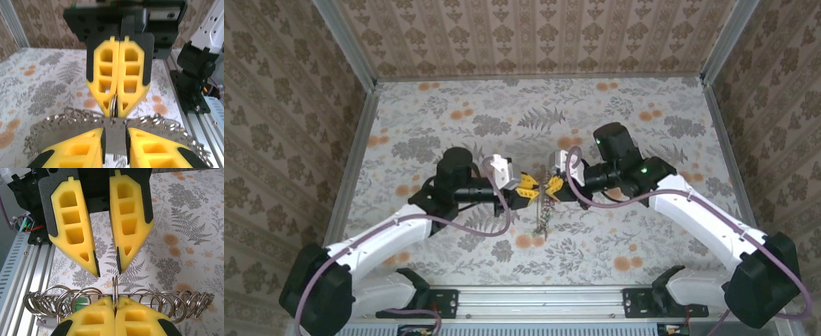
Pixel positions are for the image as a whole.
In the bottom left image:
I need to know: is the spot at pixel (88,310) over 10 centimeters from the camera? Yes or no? No
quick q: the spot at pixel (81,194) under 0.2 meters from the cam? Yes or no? Yes
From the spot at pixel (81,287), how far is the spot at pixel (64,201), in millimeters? The distance is about 253 millimeters.
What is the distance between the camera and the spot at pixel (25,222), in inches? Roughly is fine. Somewhere near 18 inches.
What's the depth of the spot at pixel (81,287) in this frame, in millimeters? Around 313 millimeters.
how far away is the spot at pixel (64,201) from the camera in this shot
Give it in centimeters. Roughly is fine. 9 centimeters.
